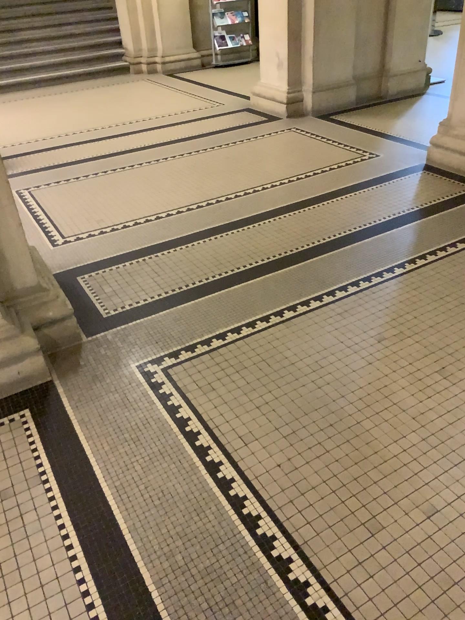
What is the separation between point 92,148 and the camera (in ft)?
16.0

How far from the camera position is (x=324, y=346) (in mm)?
2252

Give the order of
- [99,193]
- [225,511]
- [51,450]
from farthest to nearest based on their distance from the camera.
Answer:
1. [99,193]
2. [51,450]
3. [225,511]

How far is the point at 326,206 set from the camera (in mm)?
3545

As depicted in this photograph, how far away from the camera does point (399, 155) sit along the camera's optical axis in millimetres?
4316

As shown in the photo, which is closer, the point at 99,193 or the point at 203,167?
the point at 99,193

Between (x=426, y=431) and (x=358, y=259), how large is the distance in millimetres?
1296

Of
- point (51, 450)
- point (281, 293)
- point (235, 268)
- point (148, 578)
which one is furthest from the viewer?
point (235, 268)

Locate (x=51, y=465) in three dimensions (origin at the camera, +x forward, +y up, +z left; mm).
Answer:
(1777, -554, 618)

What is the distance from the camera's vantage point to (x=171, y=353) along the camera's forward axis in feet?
7.43

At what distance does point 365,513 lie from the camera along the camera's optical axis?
1.56m

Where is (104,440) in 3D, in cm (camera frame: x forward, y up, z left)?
(186, -49, 46)

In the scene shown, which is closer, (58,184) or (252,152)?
(58,184)

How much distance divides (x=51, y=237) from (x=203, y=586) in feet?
8.29

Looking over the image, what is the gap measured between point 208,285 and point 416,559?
1658 millimetres

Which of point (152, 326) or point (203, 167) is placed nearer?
point (152, 326)

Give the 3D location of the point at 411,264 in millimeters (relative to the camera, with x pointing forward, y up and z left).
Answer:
(2811, 213, -977)

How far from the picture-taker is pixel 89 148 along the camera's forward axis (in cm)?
488

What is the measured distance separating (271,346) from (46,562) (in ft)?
3.91

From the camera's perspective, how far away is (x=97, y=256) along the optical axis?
3.09 metres

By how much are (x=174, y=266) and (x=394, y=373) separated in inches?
54.9

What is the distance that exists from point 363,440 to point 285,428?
271mm

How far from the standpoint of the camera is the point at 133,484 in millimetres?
1694
